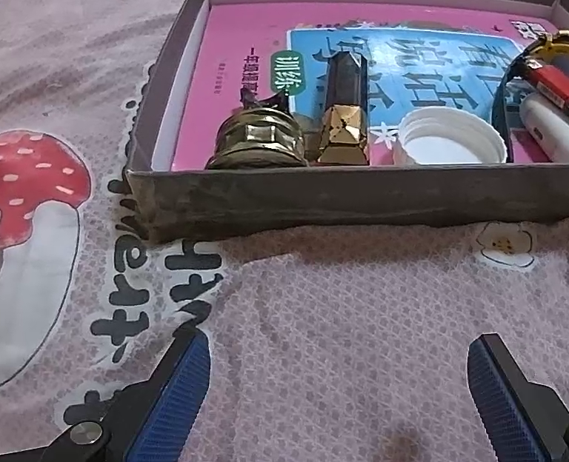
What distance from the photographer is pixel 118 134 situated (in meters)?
0.230

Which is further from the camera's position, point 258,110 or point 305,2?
point 305,2

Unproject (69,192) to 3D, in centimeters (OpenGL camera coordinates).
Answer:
(-10.2, 1.7, -19.8)

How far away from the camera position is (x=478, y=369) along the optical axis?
0.352ft

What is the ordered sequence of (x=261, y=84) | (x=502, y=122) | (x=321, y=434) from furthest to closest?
1. (x=261, y=84)
2. (x=502, y=122)
3. (x=321, y=434)

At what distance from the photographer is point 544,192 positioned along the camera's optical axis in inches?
6.84

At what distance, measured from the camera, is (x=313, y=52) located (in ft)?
0.892

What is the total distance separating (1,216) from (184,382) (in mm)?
147

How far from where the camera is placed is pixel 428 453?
13.4 cm

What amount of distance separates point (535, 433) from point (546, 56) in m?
0.240

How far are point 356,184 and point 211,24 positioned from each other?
0.200 metres

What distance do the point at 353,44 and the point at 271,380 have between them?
21.9 centimetres

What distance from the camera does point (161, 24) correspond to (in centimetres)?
30.5

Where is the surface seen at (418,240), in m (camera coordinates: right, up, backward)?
(0.056, -0.004, -0.186)

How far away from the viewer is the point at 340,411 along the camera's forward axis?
145mm

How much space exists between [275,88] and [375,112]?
58 millimetres

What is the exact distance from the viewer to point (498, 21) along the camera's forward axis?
12.27 inches

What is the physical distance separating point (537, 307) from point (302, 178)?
0.109m

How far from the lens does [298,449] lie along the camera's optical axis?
0.451ft

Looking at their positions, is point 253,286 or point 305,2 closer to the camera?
point 253,286

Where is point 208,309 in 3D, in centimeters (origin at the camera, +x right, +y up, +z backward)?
(-2.8, -2.9, -16.5)

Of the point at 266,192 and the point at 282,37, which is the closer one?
the point at 266,192

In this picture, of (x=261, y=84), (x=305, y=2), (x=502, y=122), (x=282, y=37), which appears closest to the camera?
(x=502, y=122)
